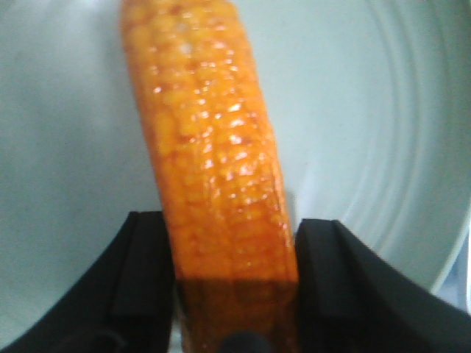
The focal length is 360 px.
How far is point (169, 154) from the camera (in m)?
0.088
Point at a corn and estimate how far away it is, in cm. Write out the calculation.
Position in the image: (206, 133)
Opposite edges: (158, 186), (279, 162)
Apparent size = √((279 − 158)² + (186 − 162)²) = 123 px
True size ≈ 3.2 cm
Distance = focal length × true size ÷ apparent size = 360 × 3.2 ÷ 123 = 9.4 cm
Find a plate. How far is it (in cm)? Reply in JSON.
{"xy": [369, 110], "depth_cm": 14.0}
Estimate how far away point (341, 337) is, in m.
0.080
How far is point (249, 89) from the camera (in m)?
0.094
